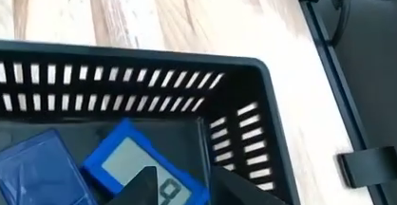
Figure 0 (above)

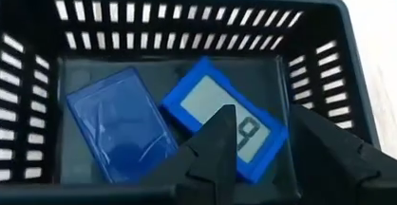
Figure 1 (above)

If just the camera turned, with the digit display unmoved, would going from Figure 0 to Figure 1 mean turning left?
yes
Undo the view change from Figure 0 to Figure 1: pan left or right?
right
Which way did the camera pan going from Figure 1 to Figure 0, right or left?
right
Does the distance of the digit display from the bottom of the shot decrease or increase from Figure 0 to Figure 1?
increase
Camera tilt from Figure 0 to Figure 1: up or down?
down
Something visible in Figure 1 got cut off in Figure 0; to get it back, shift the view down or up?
down
